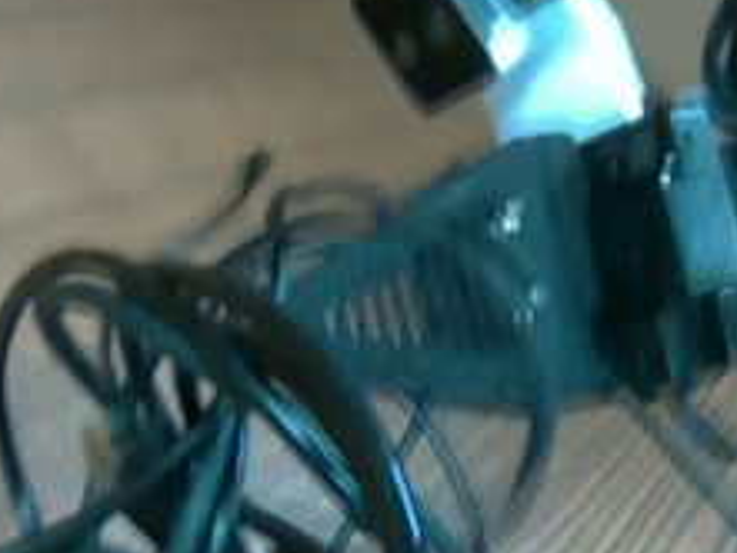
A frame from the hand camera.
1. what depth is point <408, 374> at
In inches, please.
about 9.7 inches
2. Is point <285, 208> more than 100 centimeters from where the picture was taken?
no
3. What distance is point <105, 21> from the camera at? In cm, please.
about 52.0 centimeters
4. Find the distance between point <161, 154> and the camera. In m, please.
about 0.484 meters
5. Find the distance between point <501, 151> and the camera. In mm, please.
about 257 millimeters
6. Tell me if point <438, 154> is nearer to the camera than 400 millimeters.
no
